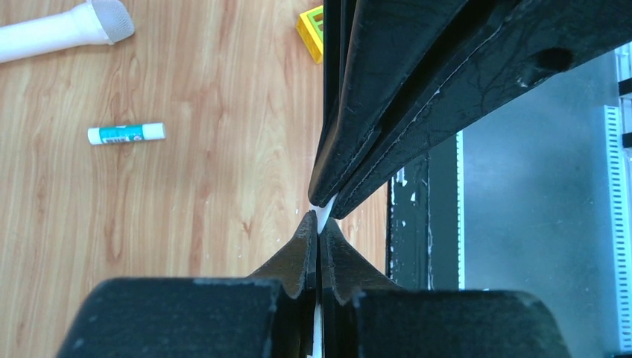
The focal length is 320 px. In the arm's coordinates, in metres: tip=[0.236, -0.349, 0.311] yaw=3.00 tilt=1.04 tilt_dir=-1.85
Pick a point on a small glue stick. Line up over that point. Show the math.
Small glue stick: at (138, 132)
Going straight down, the gripper lands at: (318, 219)
Error right in the picture ≈ -0.164 m
Error up in the picture ≈ 0.107 m
Picture right, in the arm's axes = (cos(yaw), sin(yaw)) = (cos(3.00), sin(3.00)) = (-0.990, 0.141)
Picture up, in the arm's axes = (-sin(yaw), cos(yaw)) = (-0.141, -0.990)
Move = error right × picture right + error up × picture up = -0.164 × (-0.990, 0.141) + 0.107 × (-0.141, -0.990) = (0.147, -0.129) m
New position = tip + move = (0.236, -0.349) + (0.147, -0.129) = (0.383, -0.478) m
Length of the move = √(0.147² + (-0.129)²) = 0.196 m
Already lined up (within 0.02 m)? 0.196 ≥ 0.02, so no
